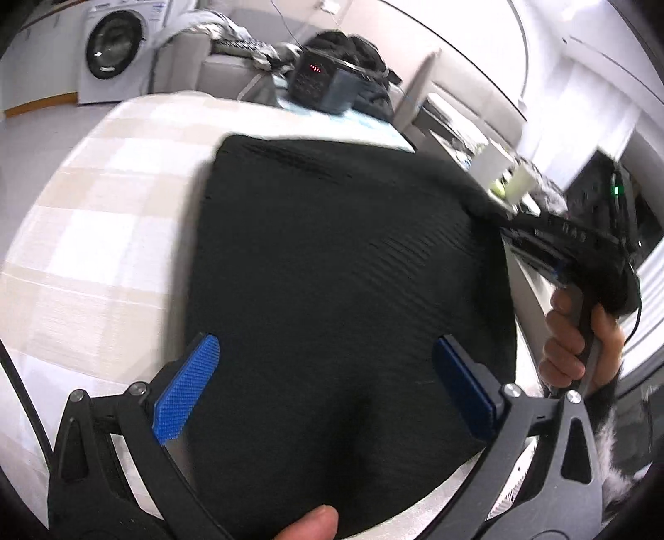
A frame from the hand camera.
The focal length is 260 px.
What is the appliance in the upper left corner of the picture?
A front-loading washing machine
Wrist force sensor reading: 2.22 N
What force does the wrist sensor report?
The wrist sensor reports a force of 2.22 N.
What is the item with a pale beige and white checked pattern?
A checked cloth
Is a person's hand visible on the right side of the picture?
Yes, a person's hand is visible on the right side.
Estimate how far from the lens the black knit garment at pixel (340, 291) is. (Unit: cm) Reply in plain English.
From the viewpoint of this photo, the black knit garment at pixel (340, 291) is 22.0 cm away.
